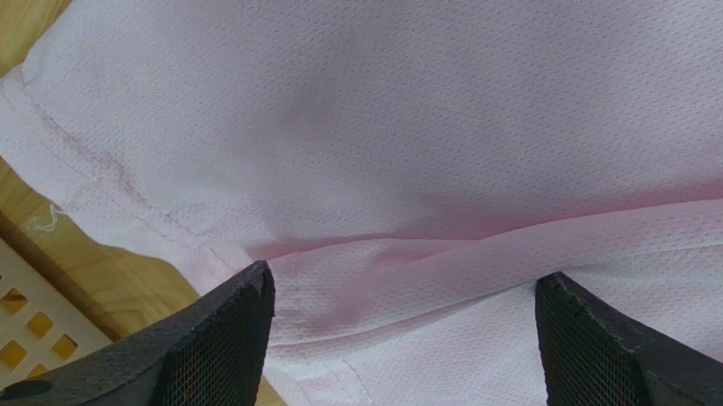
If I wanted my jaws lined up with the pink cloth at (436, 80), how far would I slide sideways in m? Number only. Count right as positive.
0.007
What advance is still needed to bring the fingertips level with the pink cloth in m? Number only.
0.023
